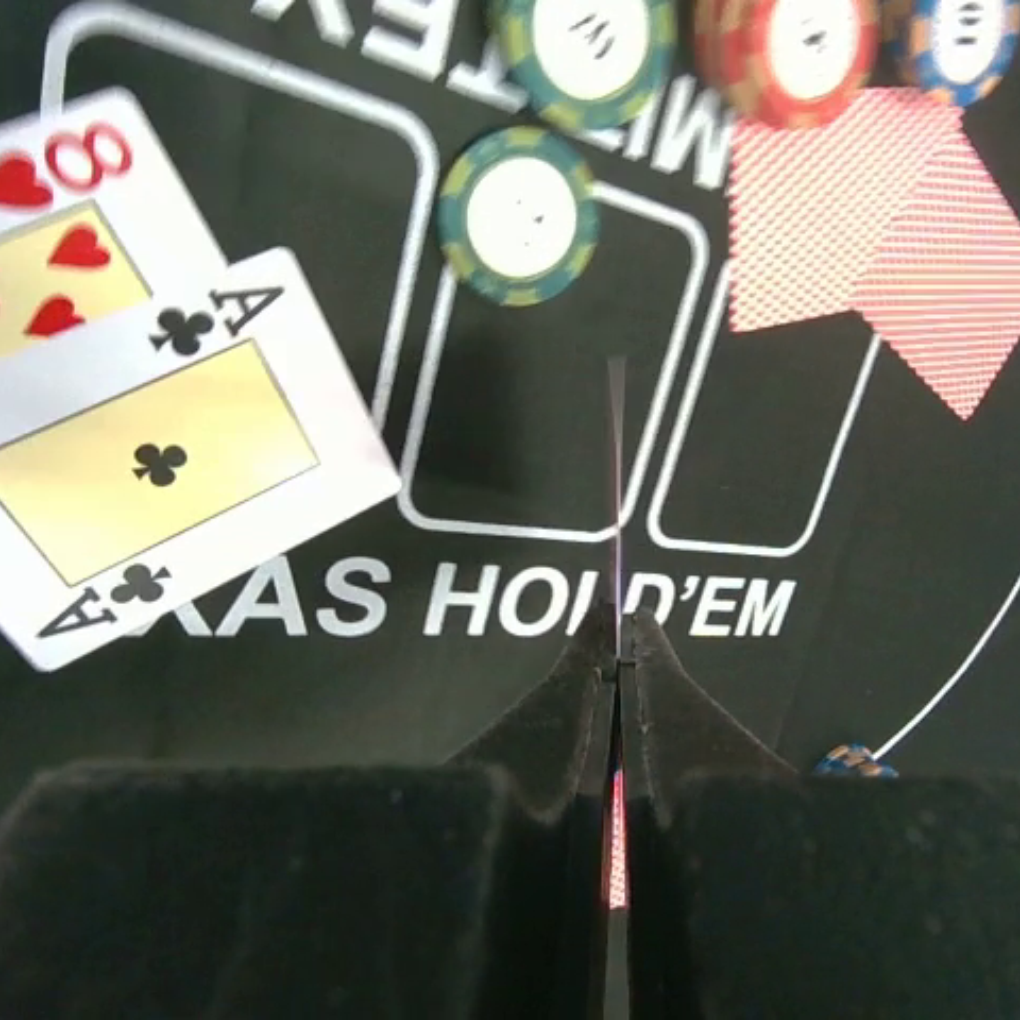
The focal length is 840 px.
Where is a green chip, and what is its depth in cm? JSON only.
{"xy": [515, 202], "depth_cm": 19.4}
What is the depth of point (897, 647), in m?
0.352
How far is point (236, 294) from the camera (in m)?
0.173
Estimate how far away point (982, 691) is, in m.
0.406
